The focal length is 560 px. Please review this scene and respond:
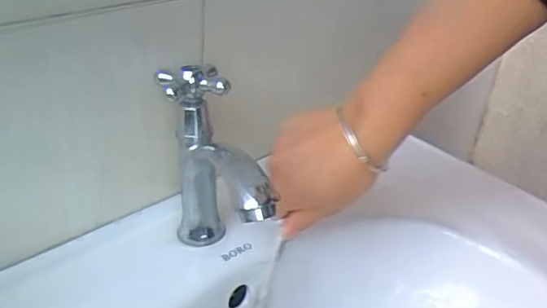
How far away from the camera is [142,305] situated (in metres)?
0.405

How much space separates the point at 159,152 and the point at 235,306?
0.147 metres

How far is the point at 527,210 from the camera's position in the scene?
517 millimetres

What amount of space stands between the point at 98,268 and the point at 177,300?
66mm

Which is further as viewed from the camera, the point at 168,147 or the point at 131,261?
the point at 168,147

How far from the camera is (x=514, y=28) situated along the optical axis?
323mm

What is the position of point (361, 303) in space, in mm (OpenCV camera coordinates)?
(77, 132, 493)

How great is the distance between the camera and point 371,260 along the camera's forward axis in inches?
19.78

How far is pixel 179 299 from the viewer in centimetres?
41.2

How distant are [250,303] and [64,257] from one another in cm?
14.8

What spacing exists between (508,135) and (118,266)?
2.209 feet

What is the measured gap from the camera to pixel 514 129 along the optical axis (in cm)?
86.6

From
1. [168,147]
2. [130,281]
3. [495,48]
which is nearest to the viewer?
[495,48]

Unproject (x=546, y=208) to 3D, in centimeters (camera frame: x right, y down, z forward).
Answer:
(25.3, 5.0, 51.7)

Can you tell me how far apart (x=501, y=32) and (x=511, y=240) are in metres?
0.234

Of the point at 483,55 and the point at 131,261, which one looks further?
the point at 131,261

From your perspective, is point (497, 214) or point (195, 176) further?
point (497, 214)

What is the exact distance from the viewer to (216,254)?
44.3 cm

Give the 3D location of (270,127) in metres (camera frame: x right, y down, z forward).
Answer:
(-0.003, -0.026, 0.548)

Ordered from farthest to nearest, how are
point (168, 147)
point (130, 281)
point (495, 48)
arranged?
1. point (168, 147)
2. point (130, 281)
3. point (495, 48)

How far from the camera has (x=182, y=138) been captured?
0.418 m

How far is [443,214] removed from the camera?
0.527 metres

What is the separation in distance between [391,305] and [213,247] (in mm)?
167
